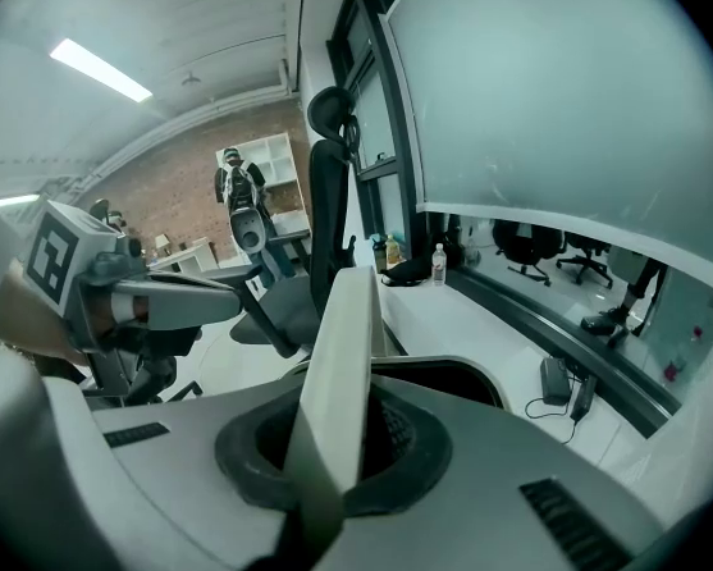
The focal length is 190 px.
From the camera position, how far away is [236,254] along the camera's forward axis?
2.709 metres

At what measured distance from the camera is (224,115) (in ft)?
6.011

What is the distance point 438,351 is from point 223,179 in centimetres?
225.7

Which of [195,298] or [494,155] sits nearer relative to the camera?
[195,298]

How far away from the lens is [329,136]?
0.446 metres

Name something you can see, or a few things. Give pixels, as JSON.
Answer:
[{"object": "ceiling strip light", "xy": [101, 71]}]

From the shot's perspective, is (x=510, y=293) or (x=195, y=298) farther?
(x=510, y=293)

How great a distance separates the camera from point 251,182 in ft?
5.245

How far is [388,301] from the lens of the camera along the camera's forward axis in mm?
1137

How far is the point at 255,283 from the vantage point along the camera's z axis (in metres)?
2.317

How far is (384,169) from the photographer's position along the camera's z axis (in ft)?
4.214

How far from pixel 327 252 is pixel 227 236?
2847 mm

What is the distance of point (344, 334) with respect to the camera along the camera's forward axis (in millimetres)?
97

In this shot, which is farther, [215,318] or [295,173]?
[295,173]

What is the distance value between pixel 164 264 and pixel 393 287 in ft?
10.032

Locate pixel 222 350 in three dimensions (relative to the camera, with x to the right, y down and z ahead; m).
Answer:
(-1.093, 0.551, 1.346)

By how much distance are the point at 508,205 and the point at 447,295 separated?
494 mm

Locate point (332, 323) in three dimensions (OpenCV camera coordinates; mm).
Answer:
(-13, 20, 102)
